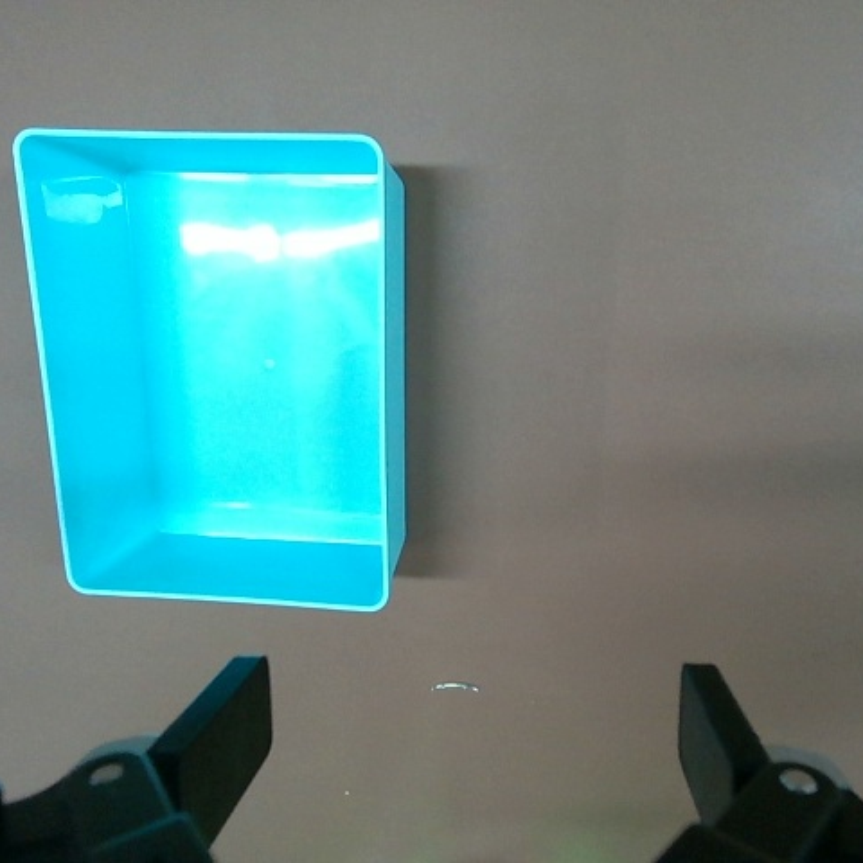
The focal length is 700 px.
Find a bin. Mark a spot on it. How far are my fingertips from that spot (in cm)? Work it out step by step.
Where the fingertips would meet: pixel (476, 702), depth: about 16.4 cm
Bin: pixel (92, 414), depth: about 51.8 cm
Forward = object depth - fingertip depth = 51.8 - 16.4 = 35.4 cm
Right of the fingertips: about -31.0 cm
Down from the fingertips: about -8.1 cm
Distance = sqrt(forward^2 + right^2 + down^2) = sqrt(35.4^2 + (-31.0)^2 + (-8.1)^2) = 47.7 cm
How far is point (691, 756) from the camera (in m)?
0.14
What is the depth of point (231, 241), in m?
0.55
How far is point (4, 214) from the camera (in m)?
0.55
